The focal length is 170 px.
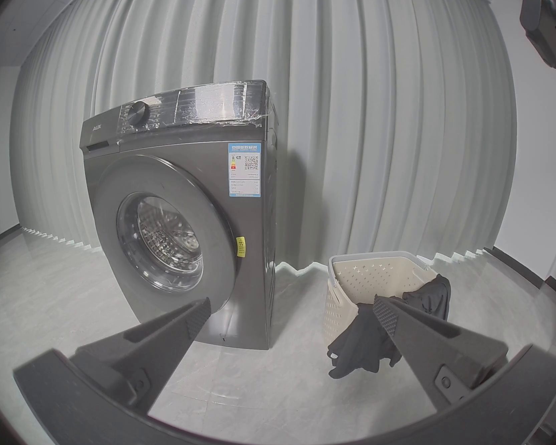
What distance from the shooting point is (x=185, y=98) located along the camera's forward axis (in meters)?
0.29

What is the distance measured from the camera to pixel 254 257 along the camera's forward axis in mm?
417

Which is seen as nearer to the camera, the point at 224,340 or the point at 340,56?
the point at 224,340

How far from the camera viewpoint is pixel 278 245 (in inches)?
40.38

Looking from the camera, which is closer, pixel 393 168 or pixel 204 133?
pixel 204 133

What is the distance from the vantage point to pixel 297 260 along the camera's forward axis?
40.71 inches

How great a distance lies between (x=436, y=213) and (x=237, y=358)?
4.772 ft

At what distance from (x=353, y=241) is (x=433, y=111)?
3.193ft

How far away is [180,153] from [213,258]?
242 millimetres

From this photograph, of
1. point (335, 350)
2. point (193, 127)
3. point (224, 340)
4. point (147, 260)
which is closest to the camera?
point (193, 127)

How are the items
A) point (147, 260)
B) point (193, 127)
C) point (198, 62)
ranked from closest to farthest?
point (193, 127) → point (147, 260) → point (198, 62)

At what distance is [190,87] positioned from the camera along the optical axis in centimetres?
28.3

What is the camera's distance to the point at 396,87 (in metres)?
0.66

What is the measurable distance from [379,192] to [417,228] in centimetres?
43.6

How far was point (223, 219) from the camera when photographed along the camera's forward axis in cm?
36.0

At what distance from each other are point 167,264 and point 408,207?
4.138 feet

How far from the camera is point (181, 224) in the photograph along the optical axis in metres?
0.46

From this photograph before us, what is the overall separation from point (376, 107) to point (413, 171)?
0.43 metres

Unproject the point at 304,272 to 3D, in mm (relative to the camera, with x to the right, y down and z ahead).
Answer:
(164, 317, 1070)

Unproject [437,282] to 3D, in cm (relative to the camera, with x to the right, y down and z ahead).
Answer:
(50.2, 19.9, 41.0)

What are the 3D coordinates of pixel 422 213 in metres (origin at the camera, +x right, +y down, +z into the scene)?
(0.935, -0.046, 0.913)

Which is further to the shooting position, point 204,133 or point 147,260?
point 147,260

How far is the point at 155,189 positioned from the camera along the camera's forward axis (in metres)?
0.34
